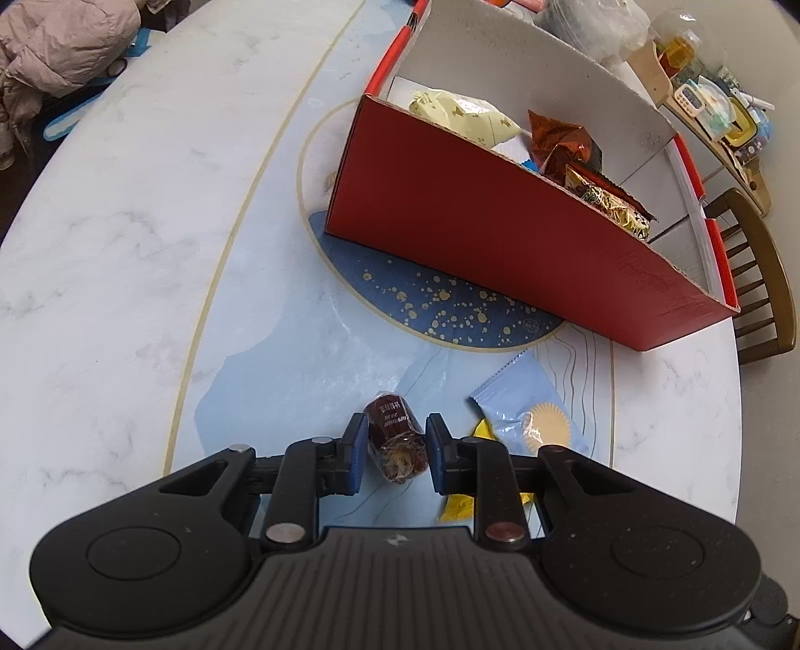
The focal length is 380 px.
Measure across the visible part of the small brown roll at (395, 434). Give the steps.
Actual span ≈ 4.0 cm
Edge pixels: (389, 394), (404, 483)
Span in the image = √((404 - 389)² + (483 - 394)²) = 90 px
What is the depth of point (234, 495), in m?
0.075
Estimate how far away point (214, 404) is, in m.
0.175
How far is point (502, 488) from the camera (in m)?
0.075
